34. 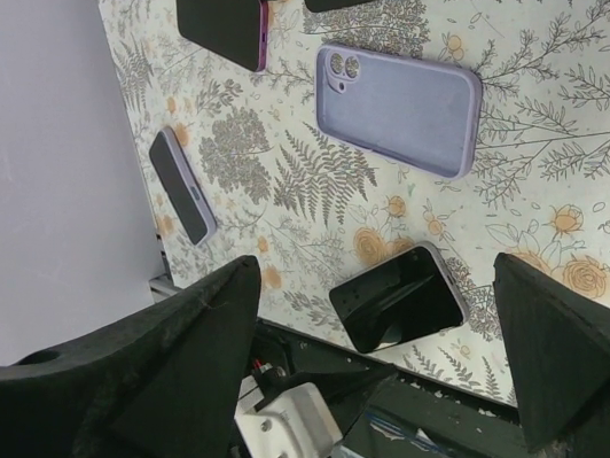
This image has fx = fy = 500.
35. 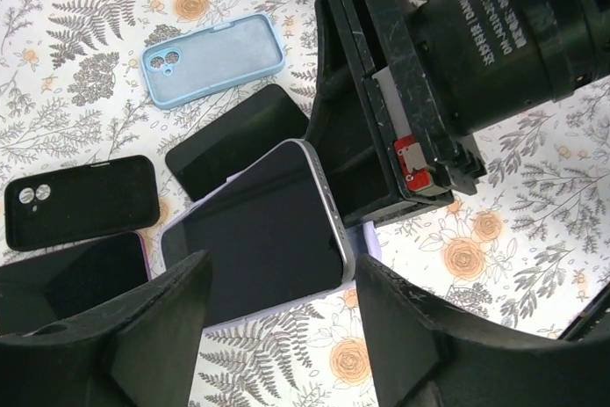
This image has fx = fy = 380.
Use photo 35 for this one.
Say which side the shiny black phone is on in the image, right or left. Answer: Left.
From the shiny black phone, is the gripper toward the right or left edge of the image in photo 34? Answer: Left.
